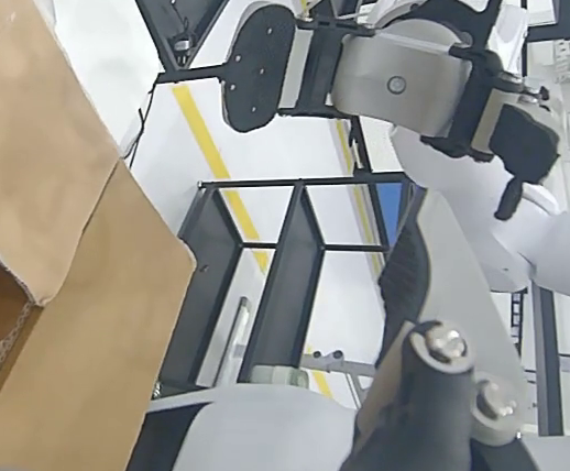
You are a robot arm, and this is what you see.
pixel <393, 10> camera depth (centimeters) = 32.8
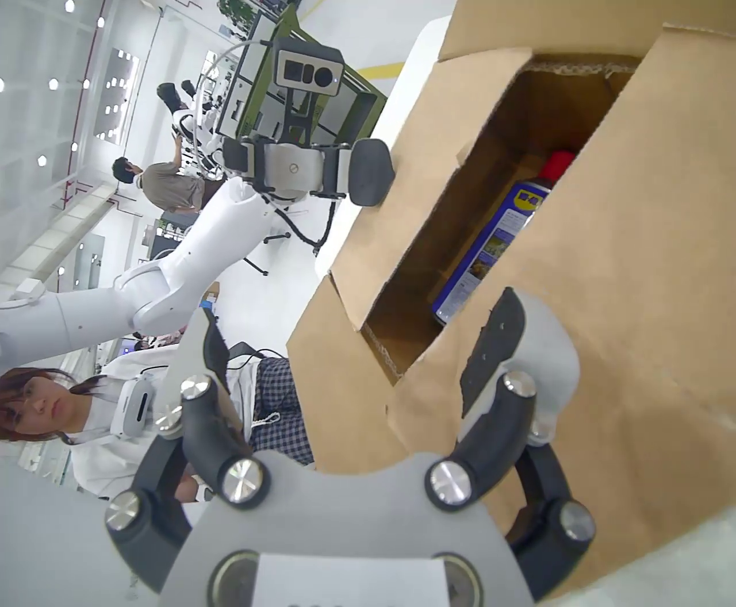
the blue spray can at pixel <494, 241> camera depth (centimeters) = 25.5
